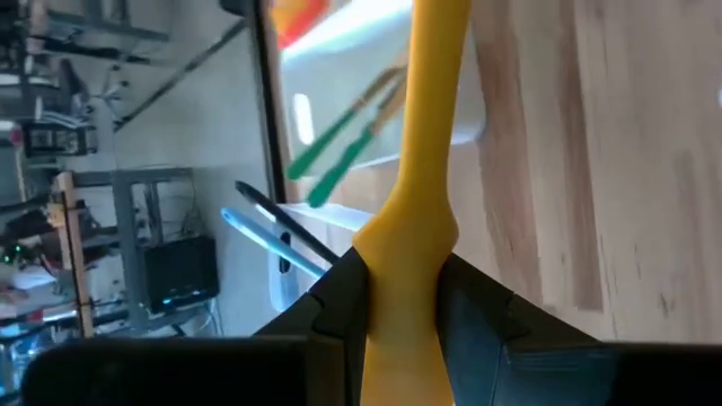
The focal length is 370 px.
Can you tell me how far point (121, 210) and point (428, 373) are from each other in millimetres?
3145

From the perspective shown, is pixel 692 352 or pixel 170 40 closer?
pixel 692 352

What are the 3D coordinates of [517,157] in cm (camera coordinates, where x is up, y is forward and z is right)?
(4.2, 31.1, 13.1)

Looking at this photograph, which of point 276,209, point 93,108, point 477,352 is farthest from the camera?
point 93,108

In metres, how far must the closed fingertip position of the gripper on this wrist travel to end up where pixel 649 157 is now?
0.24

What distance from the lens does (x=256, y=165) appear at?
92.51 inches

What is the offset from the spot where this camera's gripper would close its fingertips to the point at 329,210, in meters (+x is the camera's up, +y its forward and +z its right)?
(0.014, 0.377, -0.055)

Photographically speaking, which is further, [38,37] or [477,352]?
[38,37]

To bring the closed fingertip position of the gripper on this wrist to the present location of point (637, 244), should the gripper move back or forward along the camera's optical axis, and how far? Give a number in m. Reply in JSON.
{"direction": "forward", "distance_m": 0.147}

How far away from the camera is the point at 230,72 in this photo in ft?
8.07

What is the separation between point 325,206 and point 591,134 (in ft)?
1.06

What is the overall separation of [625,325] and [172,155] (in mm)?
3656

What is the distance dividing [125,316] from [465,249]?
304.4cm

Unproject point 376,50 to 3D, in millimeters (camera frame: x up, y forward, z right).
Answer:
(168, 393, 14)

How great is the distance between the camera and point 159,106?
3.41m

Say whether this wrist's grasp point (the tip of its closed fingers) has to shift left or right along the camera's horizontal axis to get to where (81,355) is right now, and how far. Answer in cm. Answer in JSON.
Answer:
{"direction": "left", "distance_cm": 3.7}

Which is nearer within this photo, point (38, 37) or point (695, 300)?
point (695, 300)

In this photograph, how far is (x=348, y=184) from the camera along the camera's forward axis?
46.6cm

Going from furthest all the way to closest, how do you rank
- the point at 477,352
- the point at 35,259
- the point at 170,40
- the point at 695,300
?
the point at 170,40
the point at 35,259
the point at 695,300
the point at 477,352

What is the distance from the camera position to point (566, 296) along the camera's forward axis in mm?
294

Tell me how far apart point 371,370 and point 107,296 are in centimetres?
315.5

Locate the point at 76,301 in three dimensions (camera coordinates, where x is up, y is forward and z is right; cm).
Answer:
(-61.4, 232.0, -184.6)

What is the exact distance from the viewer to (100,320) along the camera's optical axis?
255.9cm

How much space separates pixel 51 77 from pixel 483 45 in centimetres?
463.3

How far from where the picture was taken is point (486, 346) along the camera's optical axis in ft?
0.22

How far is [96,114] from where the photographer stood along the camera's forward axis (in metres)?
3.94

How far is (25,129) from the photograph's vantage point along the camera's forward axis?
3465 mm
